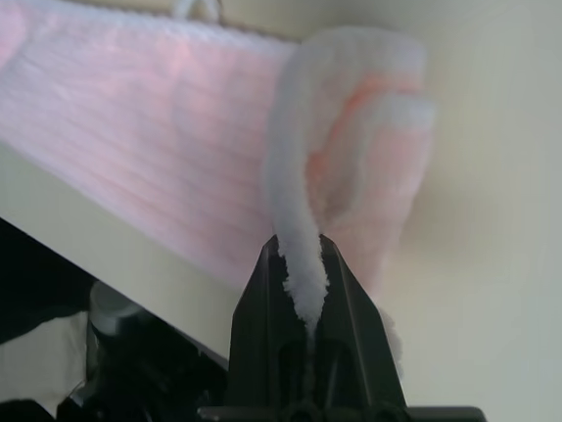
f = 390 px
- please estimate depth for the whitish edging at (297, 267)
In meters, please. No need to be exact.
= 0.10
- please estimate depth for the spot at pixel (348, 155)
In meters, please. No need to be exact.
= 0.15
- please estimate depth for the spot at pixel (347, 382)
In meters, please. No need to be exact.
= 0.08
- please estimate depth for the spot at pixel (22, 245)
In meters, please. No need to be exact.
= 0.67
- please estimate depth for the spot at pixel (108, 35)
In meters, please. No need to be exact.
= 0.24
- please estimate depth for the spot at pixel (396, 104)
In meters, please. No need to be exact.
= 0.14
